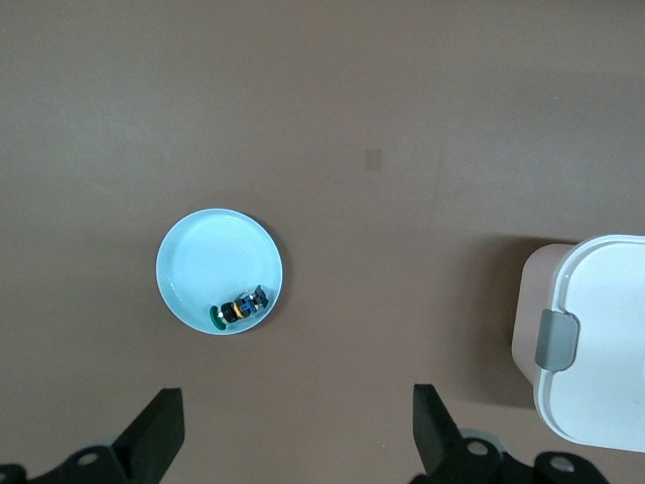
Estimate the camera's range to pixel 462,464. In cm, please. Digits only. 9.8
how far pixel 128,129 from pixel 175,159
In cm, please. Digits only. 8.1
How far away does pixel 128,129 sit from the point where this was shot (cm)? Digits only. 56.2
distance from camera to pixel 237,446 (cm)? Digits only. 61.3
